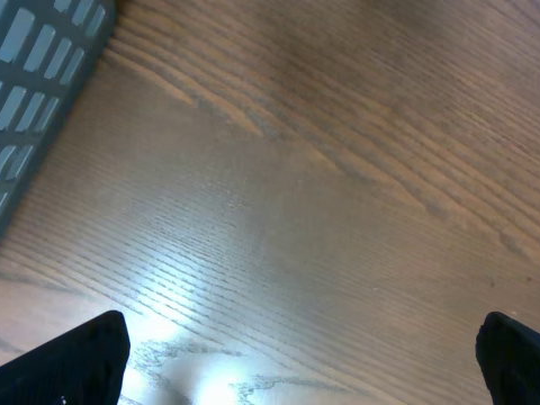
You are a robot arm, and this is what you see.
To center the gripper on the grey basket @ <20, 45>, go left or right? left
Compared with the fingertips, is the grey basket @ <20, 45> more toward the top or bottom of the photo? top
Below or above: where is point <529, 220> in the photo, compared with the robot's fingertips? above
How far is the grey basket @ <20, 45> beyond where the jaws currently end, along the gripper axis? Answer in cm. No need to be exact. approximately 13 cm
